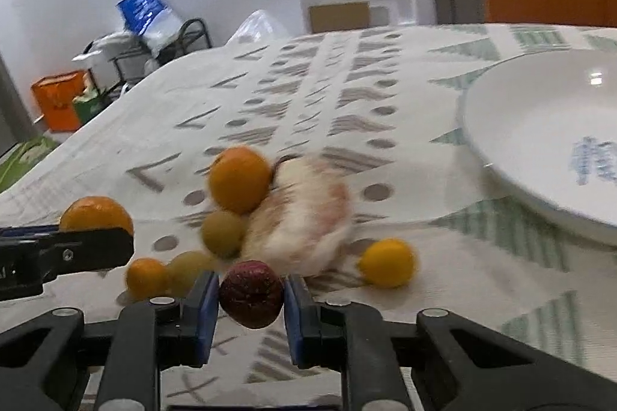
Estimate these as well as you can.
(1) Which is farther out, the red fruit or the white plate?
Solution: The white plate
(2) Do you know how wide the red fruit is?
Solution: About 1.9 centimetres
(3) Please estimate how far the white plate @ (x=610, y=145) lies from the red fruit @ (x=249, y=291).
Solution: About 26.6 centimetres
